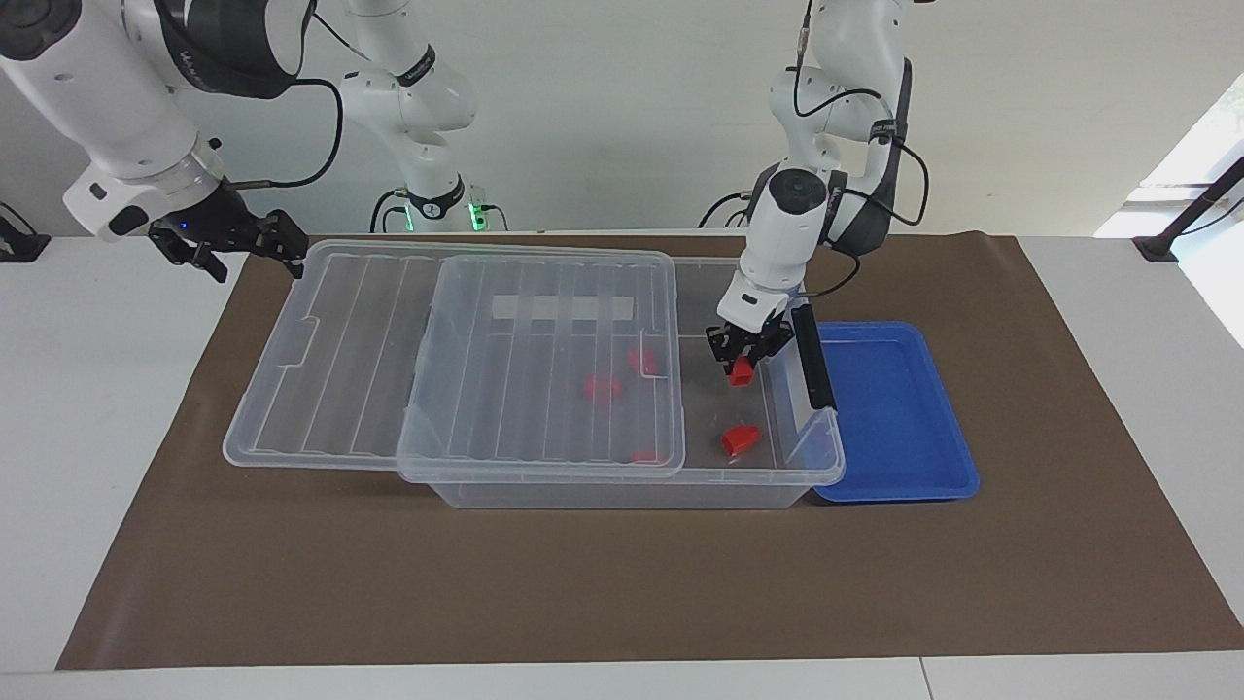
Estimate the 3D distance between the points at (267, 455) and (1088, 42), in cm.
212.3
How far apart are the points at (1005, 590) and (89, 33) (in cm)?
225.6
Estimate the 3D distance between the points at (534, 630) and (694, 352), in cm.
52.5
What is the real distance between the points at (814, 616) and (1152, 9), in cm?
180.1
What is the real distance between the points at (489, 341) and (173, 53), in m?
0.47
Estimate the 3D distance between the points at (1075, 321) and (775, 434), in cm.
66.7
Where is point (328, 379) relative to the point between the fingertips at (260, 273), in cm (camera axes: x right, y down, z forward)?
4.6, 13.5, 7.5
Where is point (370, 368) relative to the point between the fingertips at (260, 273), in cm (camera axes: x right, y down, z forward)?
10.0, 12.1, 8.6
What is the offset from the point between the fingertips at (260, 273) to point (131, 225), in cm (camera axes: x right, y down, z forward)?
-0.3, -2.0, -19.1
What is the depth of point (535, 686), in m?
0.77
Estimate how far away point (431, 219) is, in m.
1.30
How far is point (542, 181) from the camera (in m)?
1.90
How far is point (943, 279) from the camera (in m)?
1.20
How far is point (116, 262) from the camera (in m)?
1.17
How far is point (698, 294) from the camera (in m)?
1.16
